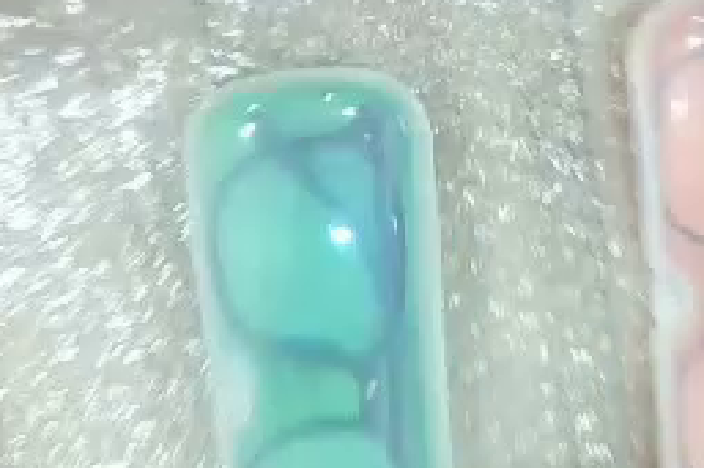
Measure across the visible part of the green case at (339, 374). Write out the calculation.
Physical span ≈ 6.2 cm
Endpoints: (214, 383), (441, 367)
Apparent span = sqrt((441 - 214)^2 + (383 - 367)^2) = 228 px
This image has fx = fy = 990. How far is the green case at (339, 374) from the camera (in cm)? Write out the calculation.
Distance = focal length * physical span / apparent span = 990 * 6.2 / 228 = 26.9 cm
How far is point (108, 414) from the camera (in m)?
0.271
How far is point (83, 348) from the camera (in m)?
0.265
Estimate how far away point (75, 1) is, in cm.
23.7
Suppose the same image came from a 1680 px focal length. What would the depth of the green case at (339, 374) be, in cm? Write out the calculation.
Distance = focal length * physical span / apparent span = 1680 * 6.2 / 228 = 45.7 cm
